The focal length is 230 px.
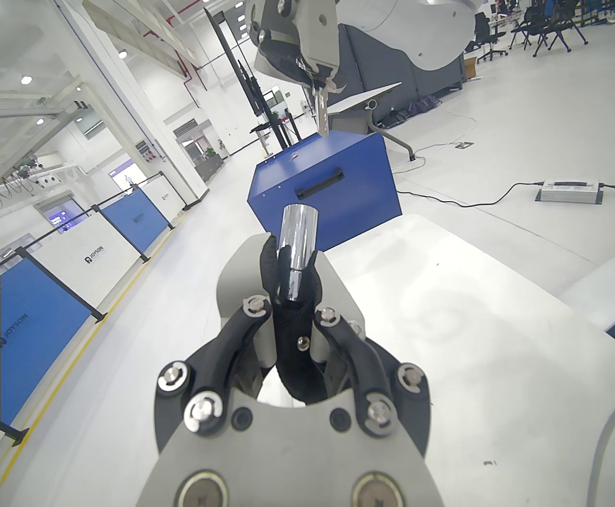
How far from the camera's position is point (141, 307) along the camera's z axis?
2.509 metres

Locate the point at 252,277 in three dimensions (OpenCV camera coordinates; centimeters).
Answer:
(-1.8, 0.8, 9.7)

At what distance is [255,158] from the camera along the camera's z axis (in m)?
6.442

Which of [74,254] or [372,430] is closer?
[372,430]

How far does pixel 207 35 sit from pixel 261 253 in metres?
8.316

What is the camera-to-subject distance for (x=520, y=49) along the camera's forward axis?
3791 mm

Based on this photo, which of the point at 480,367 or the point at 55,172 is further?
the point at 55,172

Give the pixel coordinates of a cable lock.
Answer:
[297,235]

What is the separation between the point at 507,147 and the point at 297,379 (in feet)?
8.446

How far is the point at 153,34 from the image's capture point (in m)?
5.195

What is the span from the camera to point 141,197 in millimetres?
4517

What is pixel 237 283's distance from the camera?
9.5cm

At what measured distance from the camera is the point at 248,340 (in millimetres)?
77

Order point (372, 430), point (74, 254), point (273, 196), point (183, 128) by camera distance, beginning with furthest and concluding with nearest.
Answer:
1. point (183, 128)
2. point (74, 254)
3. point (273, 196)
4. point (372, 430)

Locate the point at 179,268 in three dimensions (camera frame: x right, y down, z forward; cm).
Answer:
(-146.7, 14.0, 291.4)

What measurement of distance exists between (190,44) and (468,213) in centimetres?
793.1

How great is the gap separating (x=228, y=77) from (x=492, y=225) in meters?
7.462

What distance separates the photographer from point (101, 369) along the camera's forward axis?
6.132ft
